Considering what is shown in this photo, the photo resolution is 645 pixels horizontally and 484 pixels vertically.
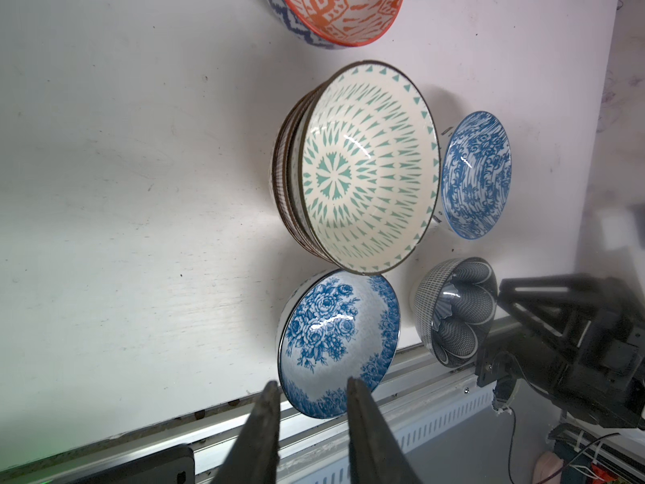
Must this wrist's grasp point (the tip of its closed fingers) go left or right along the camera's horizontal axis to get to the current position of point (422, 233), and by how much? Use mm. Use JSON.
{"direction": "right", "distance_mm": 72}

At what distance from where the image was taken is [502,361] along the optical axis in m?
0.446

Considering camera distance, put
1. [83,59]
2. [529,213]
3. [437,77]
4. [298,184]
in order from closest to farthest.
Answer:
1. [298,184]
2. [83,59]
3. [437,77]
4. [529,213]

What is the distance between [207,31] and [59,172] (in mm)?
128

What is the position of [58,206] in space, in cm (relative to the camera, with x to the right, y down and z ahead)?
(-16.0, -2.0, 16.0)

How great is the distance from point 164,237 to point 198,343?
0.082 m

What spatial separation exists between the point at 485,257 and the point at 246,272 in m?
0.352

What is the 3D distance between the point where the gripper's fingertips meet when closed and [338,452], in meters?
0.273

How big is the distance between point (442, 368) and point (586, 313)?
0.608 ft

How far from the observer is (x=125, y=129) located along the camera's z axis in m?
0.171

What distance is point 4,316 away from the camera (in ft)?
0.509

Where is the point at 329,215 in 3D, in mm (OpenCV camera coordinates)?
(5, -19, 206)

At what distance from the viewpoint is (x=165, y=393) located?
20.7cm

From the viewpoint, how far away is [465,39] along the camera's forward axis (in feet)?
1.047

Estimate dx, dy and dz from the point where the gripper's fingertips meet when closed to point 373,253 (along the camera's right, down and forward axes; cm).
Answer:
(3.7, -4.2, 9.4)

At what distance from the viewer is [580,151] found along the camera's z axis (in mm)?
526

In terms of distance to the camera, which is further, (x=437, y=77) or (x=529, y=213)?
(x=529, y=213)

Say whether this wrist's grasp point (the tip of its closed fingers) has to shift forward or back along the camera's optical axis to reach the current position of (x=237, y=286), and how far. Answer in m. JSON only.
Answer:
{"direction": "forward", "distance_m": 0.128}

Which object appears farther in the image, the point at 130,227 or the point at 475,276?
the point at 475,276

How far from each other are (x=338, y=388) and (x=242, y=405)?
87 mm

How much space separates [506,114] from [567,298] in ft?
0.806

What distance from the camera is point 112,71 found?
0.537 feet

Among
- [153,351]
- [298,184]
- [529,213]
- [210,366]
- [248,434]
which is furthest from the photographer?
[529,213]

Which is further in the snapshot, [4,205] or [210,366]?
[210,366]

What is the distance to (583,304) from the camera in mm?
261

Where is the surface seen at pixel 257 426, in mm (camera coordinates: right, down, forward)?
(-17, 45, 71)

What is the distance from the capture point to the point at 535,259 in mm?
492
